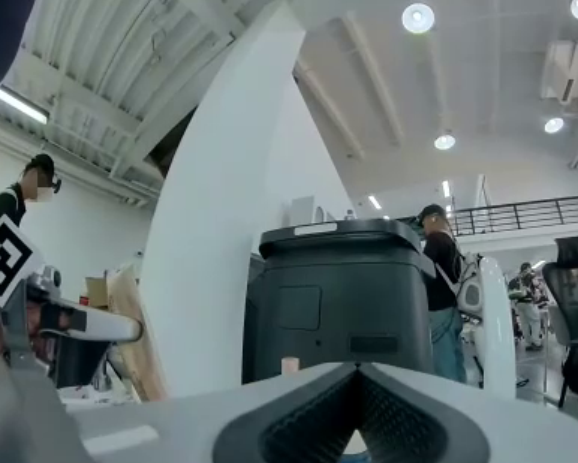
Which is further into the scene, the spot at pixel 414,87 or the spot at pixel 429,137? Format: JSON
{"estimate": "spot at pixel 429,137"}
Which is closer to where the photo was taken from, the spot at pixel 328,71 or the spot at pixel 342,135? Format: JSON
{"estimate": "spot at pixel 328,71"}
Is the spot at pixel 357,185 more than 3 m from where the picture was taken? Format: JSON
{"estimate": true}
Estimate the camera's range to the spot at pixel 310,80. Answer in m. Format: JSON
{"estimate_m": 4.75}
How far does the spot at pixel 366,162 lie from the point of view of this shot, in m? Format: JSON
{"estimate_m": 6.69}
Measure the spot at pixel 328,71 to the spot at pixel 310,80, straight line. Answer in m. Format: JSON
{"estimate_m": 0.46}
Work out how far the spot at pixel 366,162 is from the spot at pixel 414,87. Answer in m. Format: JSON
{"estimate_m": 2.72}
